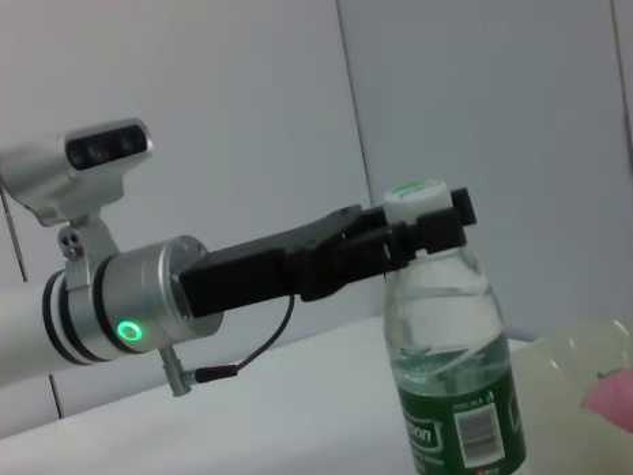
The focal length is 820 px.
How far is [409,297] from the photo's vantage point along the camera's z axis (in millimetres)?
436

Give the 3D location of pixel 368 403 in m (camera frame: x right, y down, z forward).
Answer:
(0.045, 0.143, 0.706)

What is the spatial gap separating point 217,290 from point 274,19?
51.7 centimetres

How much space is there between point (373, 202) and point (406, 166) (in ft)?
0.294

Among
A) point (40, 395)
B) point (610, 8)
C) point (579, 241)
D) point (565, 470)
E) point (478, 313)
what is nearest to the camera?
point (478, 313)

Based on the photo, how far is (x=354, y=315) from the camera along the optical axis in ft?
3.231

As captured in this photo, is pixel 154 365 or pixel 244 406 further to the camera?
pixel 154 365

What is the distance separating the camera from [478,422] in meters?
0.420

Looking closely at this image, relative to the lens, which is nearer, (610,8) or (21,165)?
(21,165)

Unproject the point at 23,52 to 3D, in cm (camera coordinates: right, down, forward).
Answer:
(-27.8, -17.5, 78.9)

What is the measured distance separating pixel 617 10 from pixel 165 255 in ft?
1.250

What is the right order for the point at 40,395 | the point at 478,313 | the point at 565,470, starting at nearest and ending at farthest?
the point at 478,313, the point at 565,470, the point at 40,395

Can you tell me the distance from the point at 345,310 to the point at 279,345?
0.091 meters

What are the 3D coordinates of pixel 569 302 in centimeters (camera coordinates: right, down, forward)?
(22.2, 5.7, 72.8)

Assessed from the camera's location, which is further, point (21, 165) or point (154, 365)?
point (154, 365)

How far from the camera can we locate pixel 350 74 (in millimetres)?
938

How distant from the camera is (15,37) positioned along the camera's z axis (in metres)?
0.785

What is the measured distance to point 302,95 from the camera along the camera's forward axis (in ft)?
3.023

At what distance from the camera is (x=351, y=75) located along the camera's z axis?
0.936 metres

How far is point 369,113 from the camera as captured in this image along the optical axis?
3.024 feet

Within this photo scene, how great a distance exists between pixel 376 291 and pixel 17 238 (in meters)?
0.417

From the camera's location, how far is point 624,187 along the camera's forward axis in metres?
0.645

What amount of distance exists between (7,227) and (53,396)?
0.177 m
